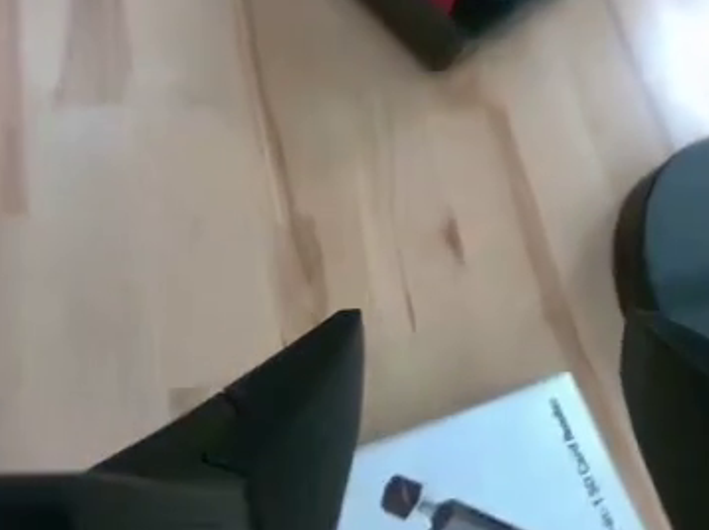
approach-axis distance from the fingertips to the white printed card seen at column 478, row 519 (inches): 3.1
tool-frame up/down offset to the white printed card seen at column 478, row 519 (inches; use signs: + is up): -4.6
